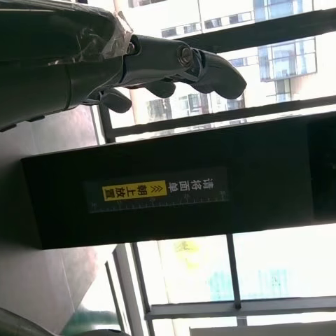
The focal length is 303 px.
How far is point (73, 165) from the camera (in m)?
0.391
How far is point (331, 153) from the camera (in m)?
0.337
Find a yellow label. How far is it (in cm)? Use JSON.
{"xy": [165, 193], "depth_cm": 37.9}
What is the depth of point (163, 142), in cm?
36.9
